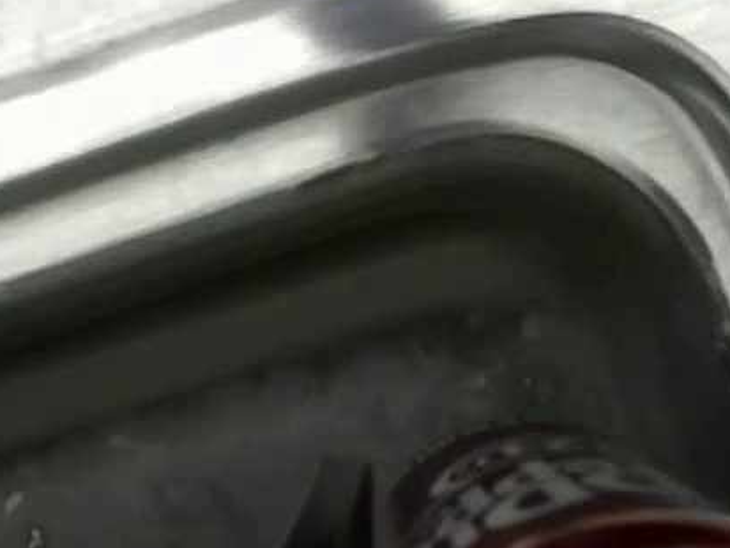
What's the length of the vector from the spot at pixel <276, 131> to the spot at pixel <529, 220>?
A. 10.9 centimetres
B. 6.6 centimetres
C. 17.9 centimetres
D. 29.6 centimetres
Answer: B
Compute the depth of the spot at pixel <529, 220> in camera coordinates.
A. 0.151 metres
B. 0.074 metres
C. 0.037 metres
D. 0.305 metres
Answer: D
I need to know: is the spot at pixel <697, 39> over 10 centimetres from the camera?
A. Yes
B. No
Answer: A
